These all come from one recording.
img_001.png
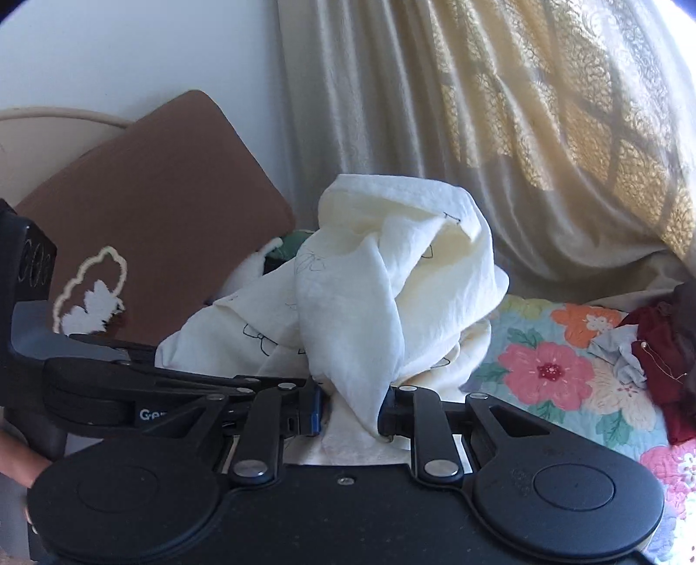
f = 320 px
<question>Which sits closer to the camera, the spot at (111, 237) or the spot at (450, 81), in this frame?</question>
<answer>The spot at (111, 237).</answer>
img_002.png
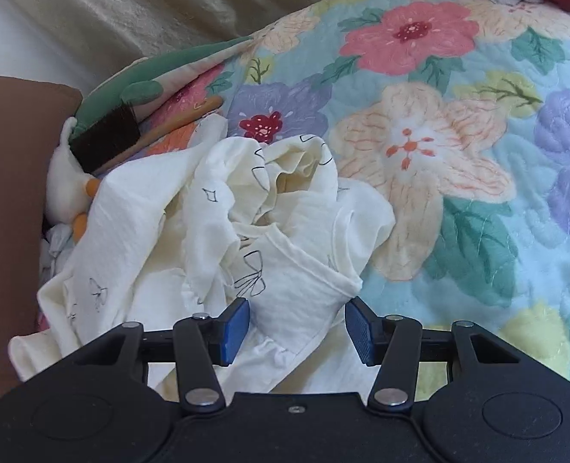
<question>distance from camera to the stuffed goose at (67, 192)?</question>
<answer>Roughly 402 millimeters.</answer>
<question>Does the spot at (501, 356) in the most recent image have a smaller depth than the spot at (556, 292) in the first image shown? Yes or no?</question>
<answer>Yes.</answer>
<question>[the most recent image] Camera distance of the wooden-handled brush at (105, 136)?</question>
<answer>Roughly 448 millimeters.</answer>
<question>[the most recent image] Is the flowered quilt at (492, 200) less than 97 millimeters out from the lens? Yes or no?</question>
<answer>No.</answer>
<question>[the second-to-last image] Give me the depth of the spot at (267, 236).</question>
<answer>Roughly 630 millimeters.</answer>
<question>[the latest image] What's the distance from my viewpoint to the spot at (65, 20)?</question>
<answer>Roughly 564 millimeters.</answer>
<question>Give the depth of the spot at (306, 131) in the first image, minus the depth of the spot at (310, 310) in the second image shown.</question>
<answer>757 millimeters.</answer>
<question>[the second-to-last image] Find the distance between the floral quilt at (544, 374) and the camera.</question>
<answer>Roughly 403 millimeters.</answer>
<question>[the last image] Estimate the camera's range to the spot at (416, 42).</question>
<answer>Roughly 266 millimeters.</answer>
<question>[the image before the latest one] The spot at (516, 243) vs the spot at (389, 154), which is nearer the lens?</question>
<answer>The spot at (516, 243).</answer>
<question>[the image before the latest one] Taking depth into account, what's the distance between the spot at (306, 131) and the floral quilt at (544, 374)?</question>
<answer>Roughly 888 millimeters.</answer>
